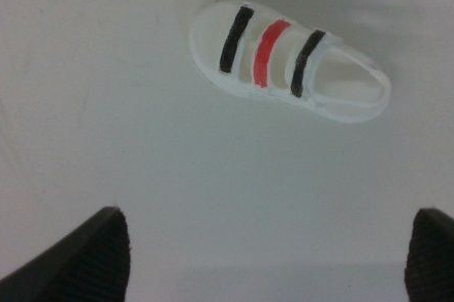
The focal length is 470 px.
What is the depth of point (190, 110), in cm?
30.4
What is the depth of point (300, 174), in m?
0.309
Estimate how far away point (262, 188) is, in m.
0.308
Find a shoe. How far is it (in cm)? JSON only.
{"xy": [286, 59], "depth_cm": 25.6}
